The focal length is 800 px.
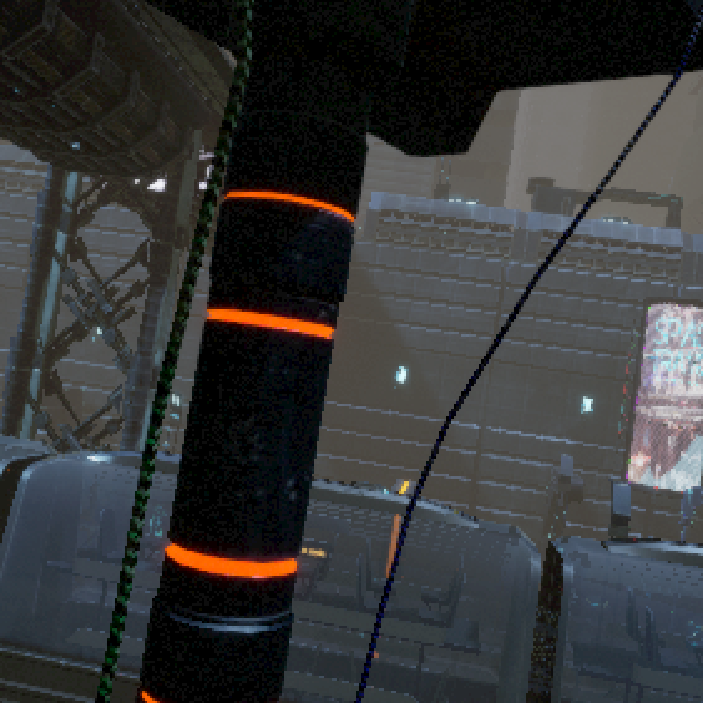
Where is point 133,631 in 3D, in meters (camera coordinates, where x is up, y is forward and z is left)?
(-4.95, 14.43, 3.86)

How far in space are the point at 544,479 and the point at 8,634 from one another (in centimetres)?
1950

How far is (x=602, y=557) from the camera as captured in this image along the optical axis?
2801 centimetres

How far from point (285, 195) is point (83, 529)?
98.8 feet

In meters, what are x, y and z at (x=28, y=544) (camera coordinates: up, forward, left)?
(-3.04, 12.86, 5.11)

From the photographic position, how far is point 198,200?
59.2 feet

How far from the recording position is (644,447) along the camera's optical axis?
91.9 ft

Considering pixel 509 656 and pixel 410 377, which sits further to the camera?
pixel 410 377

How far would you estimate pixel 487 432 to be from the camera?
93.4 feet

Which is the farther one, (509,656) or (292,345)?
(509,656)

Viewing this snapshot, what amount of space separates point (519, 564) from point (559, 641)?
6.04 ft

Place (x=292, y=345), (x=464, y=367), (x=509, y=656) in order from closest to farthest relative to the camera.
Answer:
(x=292, y=345) → (x=509, y=656) → (x=464, y=367)

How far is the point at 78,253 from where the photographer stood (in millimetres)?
17578

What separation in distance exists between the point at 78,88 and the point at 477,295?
19144mm

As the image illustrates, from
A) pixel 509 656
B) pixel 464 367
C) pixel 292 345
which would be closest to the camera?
pixel 292 345

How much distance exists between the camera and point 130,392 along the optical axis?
16054 mm

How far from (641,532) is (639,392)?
4.82m

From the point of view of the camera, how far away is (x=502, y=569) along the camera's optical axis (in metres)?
28.4

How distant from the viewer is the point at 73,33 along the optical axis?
10.7m

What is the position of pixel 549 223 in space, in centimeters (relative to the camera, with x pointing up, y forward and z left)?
(481, 2930, -736)

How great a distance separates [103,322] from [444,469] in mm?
15587

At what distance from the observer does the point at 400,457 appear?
28.8m
